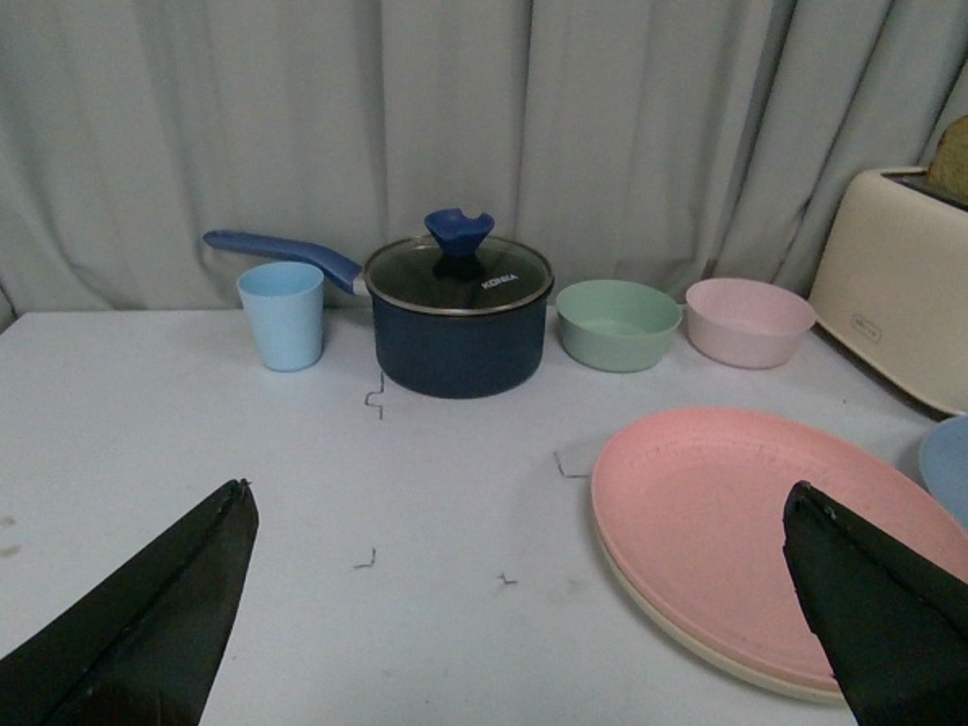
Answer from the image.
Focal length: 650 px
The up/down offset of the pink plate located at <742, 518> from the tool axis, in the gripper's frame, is 24.6 cm down.
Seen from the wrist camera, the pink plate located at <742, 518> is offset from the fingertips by 19.0 cm right.
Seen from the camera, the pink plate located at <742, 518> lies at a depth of 43.4 cm.
